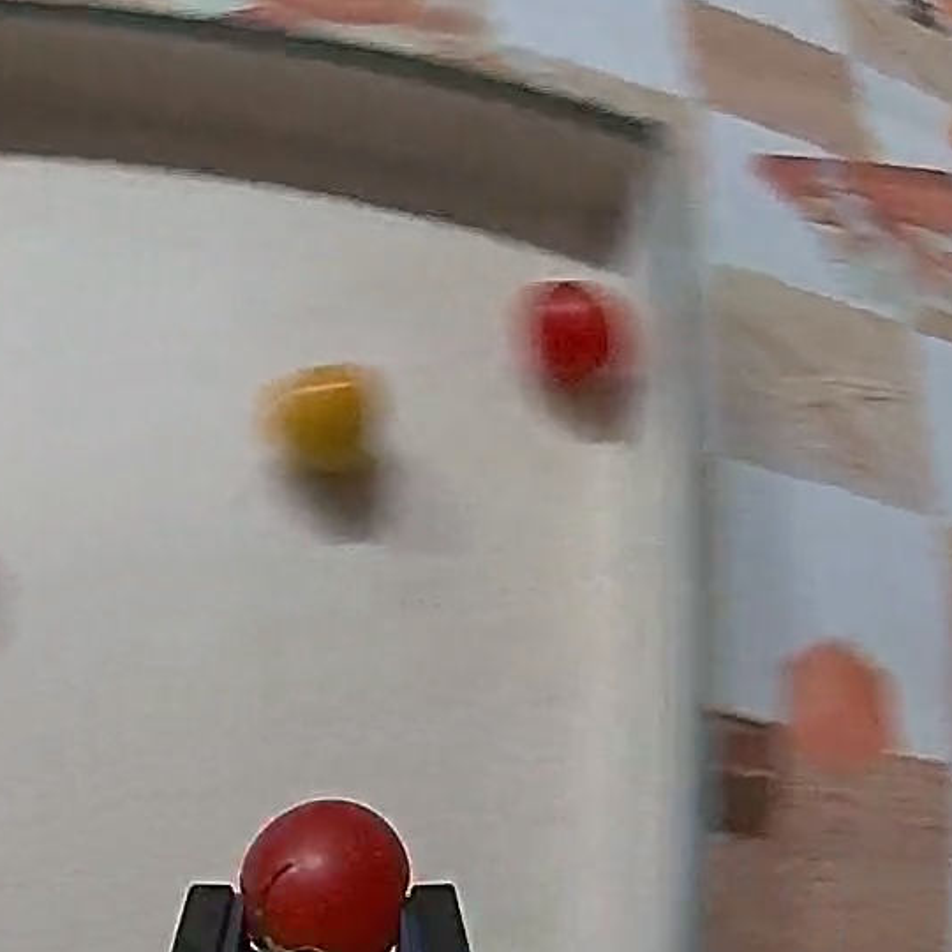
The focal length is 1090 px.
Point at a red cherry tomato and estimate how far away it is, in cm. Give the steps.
Position in the image: (328, 870)
Edges: (245, 913), (409, 871)
Size in the image = sqrt((409 - 245)^2 + (913 - 871)^2) = 169 px
Real size: about 1.8 cm
Distance = focal length * real size / size in the image = 1090 * 1.8 / 169 = 11.6 cm
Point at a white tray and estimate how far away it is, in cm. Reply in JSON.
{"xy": [25, 258], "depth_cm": 22.6}
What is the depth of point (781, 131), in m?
0.287
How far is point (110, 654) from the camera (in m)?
0.195
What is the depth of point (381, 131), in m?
0.241
